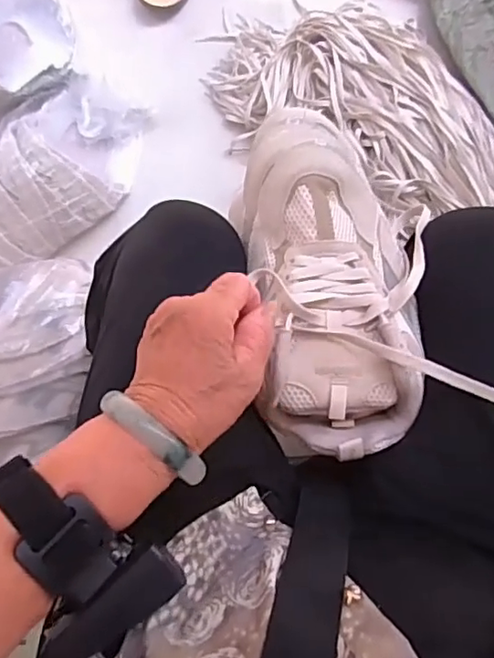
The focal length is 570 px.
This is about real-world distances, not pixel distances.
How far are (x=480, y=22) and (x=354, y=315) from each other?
755 millimetres

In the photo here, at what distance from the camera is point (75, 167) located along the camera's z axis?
75.5 cm

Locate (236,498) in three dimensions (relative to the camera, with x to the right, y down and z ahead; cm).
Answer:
(-0.7, 10.6, 36.6)

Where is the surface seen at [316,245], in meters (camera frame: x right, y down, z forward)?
(0.048, -0.059, 0.398)

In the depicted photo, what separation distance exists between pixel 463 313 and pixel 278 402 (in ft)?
0.712

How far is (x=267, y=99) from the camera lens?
2.719ft

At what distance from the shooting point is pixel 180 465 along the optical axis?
0.287 meters

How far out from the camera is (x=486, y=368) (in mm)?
485

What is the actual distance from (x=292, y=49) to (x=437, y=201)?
30.9cm

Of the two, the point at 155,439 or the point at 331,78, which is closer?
the point at 155,439

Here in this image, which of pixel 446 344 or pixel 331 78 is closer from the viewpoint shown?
pixel 446 344

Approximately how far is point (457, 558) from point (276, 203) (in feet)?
0.825

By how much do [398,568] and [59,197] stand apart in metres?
0.627

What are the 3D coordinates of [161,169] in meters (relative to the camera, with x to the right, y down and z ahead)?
(-0.131, -0.244, 0.864)

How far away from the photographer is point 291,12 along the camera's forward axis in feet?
3.005

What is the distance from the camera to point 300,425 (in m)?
0.397

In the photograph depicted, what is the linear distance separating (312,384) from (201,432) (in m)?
0.111

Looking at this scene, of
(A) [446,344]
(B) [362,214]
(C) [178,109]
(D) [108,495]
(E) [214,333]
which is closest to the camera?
(D) [108,495]

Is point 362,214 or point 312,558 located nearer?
point 312,558

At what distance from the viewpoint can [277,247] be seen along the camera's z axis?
412 millimetres

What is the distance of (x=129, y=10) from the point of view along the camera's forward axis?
0.926 metres

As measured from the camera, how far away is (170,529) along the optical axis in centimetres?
33.8

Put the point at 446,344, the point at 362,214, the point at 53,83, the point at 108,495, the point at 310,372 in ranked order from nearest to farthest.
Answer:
the point at 108,495
the point at 310,372
the point at 362,214
the point at 446,344
the point at 53,83
